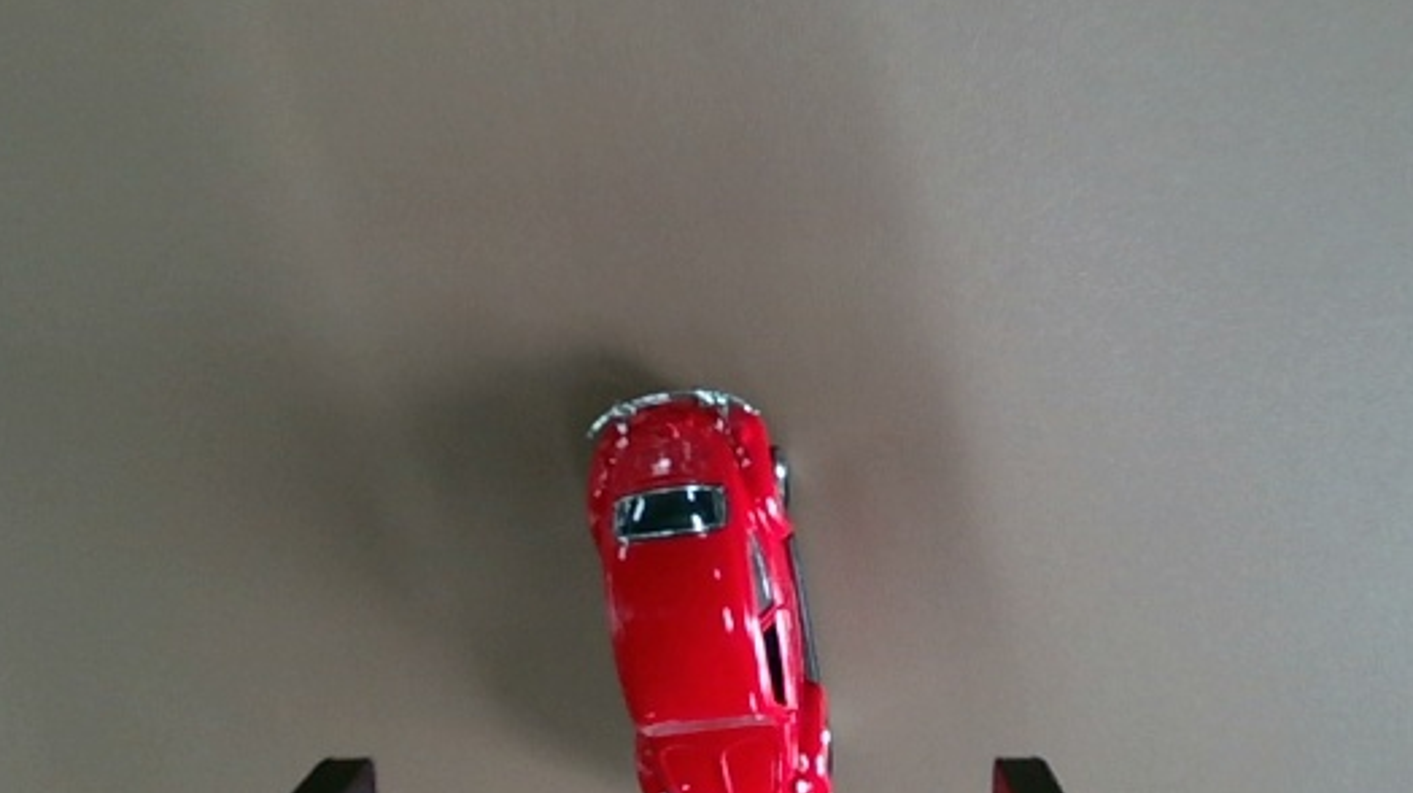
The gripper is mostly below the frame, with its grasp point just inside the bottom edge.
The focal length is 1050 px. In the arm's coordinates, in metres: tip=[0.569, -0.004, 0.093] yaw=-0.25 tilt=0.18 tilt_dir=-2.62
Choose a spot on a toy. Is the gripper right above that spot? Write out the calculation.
Toy: pixel (705, 613)
Where the gripper would land: (744, 602)
Offset right in the image ≈ -0.009 m
Offset up in the image ≈ -0.002 m
Image right, in the arm's axes = (cos(yaw), sin(yaw)) = (cos(-0.25), sin(-0.25)) = (0.969, -0.247)
Image up, in the arm's axes = (-sin(yaw), cos(yaw)) = (0.247, 0.969)
Move = offset right · image right + offset up · image up = -0.009 · (0.969, -0.247) + (-0.002) · (0.247, 0.969) = (-0.009, 0.000) m
Target = tip + move = (0.569, -0.004) + (-0.009, 0.000) = (0.560, -0.004) m
Distance to move = √((-0.009)² + 0.000²) = 0.009 m
Lined up (within 0.02 m)? 0.009 < 0.02, so yes
